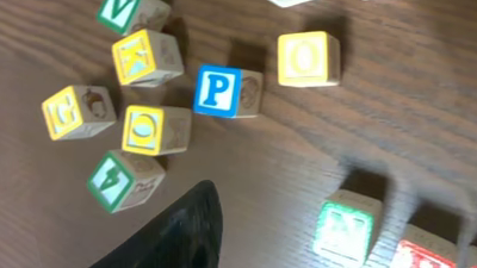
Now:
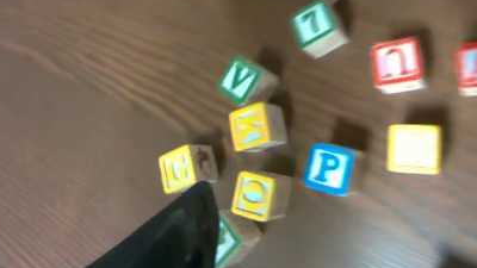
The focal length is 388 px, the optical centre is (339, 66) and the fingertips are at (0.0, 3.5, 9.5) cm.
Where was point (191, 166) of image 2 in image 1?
[77, 107]
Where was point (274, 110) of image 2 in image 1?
[165, 38]
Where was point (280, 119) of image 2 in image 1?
[174, 49]
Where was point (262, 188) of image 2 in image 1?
[152, 121]
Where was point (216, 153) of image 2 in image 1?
[112, 94]
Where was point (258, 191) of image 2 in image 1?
[147, 124]
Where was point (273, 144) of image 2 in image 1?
[168, 76]
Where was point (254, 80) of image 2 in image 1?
[135, 6]
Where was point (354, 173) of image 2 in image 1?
[247, 93]
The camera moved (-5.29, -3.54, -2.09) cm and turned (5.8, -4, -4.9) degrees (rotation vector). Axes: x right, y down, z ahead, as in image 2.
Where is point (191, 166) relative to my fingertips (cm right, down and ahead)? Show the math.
In image 1: (77, 107)
Lens distortion: small
Without the rotation = (77, 107) rotated by (-5.8, 4, 4.9) degrees = (108, 124)
Parallax in x = 108 - 191 = -83 px
Pixels from centre = 108 - 339 = -231 px
Depth = (focal length × move right - pixels from centre × move ahead) / parallax = (388 × (-5.29) - (-231) × (-2.09)) / (-83) = (-2052.52 - 482.79) / (-83) = -2535.31 / (-83) = 30.5 cm
Right of the camera = (x - centre x) × depth / focal length = (191 - 339) × 30.5 / 388 = -11.6 cm
Down from the camera = (y - centre y) × depth / focal length = (166 - 66) × 30.5 / 388 = 7.9 cm
Offset = (right, down, depth) - fingertips = (-11.6, 7.9, 30.5) - (0.0, 3.5, 9.5) = (-11.6, 4.4, 21.0) cm
Would the fingertips close on that exact spot? no
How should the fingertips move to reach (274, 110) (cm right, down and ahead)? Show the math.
In image 1: (165, 38)
Lens distortion: small
Without the rotation = (165, 38) rotated by (-5.8, 4, 4.9) degrees = (198, 64)
Parallax in x = 198 - 274 = -76 px
Pixels from centre = 198 - 339 = -141 px
Depth = (focal length × move right - pixels from centre × move ahead) / parallax = (388 × (-5.29) - (-141) × (-2.09)) / (-76) = (-2052.52 - 294.69) / (-76) = -2347.21 / (-76) = 30.9 cm
Right of the camera = (x - centre x) × depth / focal length = (274 - 339) × 30.9 / 388 = -5.2 cm
Down from the camera = (y - centre y) × depth / focal length = (110 - 66) × 30.9 / 388 = 3.5 cm
Offset = (right, down, depth) - fingertips = (-5.2, 3.5, 30.9) - (0.0, 3.5, 9.5) = (-5.2, 0.0, 21.4) cm
Would the fingertips close on that exact spot? no
